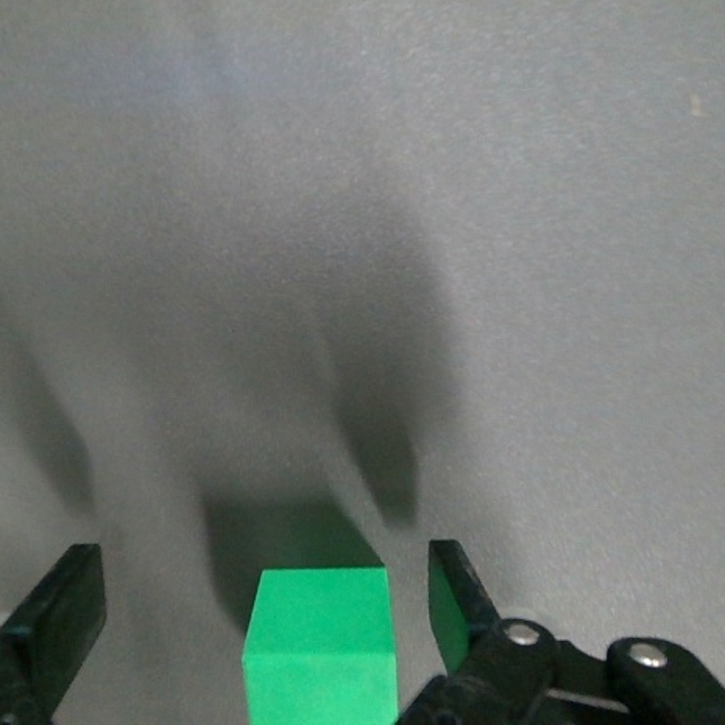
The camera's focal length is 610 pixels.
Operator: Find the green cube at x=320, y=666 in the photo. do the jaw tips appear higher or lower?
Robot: higher
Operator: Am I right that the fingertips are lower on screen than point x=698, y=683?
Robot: no
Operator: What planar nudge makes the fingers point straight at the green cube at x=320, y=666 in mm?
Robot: 14 mm right, 3 mm down
